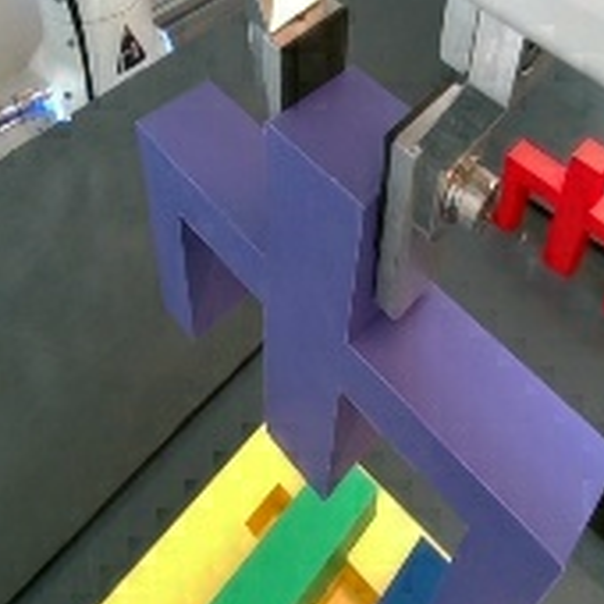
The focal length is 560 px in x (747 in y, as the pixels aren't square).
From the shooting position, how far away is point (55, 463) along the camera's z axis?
1.376 ft

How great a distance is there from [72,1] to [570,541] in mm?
534

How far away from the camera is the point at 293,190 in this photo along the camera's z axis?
0.441ft

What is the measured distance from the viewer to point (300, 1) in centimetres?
13.5

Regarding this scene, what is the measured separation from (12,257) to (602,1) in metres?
0.43

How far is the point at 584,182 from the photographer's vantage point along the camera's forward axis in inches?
20.03

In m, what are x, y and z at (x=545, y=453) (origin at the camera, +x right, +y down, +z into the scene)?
(0.059, 0.027, 0.130)

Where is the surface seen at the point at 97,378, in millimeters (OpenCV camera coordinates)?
(-160, 45, 439)

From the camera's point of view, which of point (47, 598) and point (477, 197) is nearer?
point (477, 197)

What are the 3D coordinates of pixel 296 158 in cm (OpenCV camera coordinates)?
(-0.1, -2.5, 12.9)

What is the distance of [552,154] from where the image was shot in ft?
2.02

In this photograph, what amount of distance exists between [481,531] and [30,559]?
0.38m

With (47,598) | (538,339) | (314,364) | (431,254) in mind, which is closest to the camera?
(431,254)

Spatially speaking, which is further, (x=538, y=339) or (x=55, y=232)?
(x=538, y=339)

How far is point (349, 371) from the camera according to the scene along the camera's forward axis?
0.483 ft

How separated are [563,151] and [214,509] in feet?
1.56

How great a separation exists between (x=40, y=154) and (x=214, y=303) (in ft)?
0.89

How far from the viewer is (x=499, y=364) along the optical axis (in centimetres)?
14.3

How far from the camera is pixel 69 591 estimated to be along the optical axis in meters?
0.41

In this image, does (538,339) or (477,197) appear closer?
(477,197)

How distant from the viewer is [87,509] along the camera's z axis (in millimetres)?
429

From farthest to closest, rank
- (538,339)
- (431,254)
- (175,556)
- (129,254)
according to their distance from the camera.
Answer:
(538,339)
(129,254)
(175,556)
(431,254)

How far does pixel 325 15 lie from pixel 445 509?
14.28 inches
